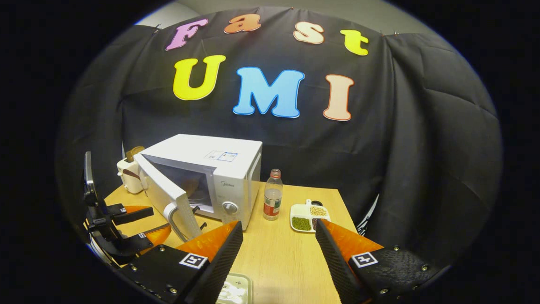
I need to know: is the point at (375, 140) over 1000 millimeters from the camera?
No.

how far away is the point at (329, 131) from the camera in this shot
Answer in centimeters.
About 73 centimeters.

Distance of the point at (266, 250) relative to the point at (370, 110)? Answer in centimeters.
About 89 centimeters.

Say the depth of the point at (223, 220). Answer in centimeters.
About 38 centimeters.

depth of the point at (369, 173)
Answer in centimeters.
About 76 centimeters.

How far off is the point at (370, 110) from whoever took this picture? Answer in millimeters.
About 682 millimeters.

